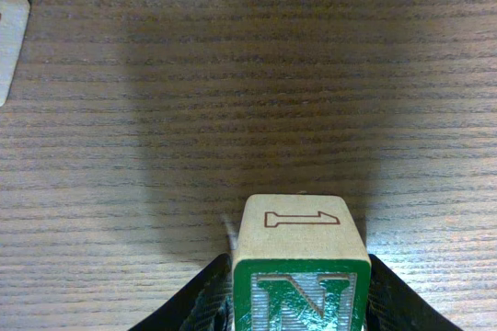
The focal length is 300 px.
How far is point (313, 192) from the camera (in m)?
0.091
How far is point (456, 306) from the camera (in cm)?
11.0
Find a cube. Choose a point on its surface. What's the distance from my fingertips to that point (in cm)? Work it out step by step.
Where the fingertips would meet: at (291, 271), depth ≈ 9.5 cm
Cube: at (301, 262), depth ≈ 6.4 cm
Forward = object depth − fingertip depth = 6.4 − 9.5 = -3.1 cm
Right of the fingertips ≈ 0.3 cm
Down from the fingertips ≈ -1.3 cm
Total distance = √(forward² + right² + down²) = √((-3.1)² + 0.3² + (-1.3)²) = 3.4 cm
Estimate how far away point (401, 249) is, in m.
0.100
